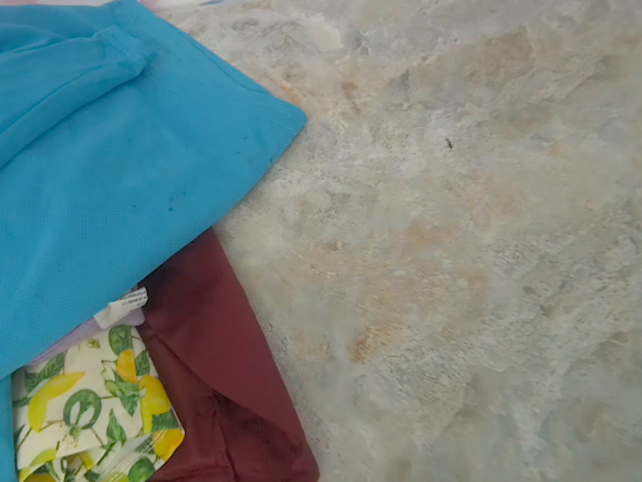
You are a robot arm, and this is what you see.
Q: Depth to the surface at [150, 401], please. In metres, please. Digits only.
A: 0.201
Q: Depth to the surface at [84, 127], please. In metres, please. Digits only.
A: 0.243
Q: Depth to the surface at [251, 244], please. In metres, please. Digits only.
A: 0.271
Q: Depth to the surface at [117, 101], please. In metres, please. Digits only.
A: 0.278
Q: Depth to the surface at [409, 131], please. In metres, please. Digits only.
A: 0.313
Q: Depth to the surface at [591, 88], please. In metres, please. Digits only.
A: 0.330
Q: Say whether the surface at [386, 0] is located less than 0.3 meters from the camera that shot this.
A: No
